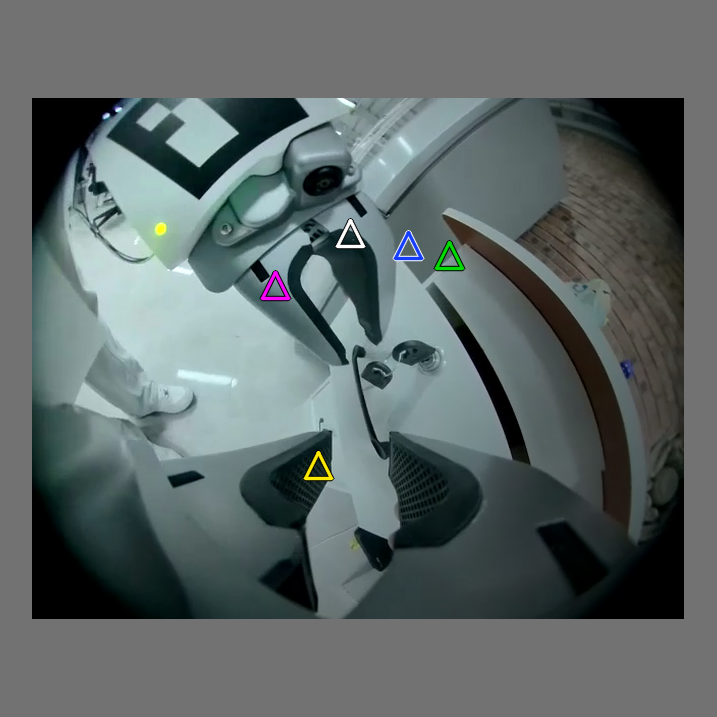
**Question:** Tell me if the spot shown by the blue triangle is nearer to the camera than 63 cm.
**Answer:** Yes.

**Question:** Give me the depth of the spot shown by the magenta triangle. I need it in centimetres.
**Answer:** 8.8

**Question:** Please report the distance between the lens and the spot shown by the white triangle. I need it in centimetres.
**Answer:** 9.5

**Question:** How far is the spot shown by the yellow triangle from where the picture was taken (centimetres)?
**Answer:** 6.5

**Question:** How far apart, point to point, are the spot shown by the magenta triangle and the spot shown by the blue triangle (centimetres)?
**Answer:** 51.2

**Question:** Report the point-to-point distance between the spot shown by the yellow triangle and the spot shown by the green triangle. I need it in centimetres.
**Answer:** 69.3

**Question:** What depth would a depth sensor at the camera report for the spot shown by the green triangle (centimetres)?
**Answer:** 46.6

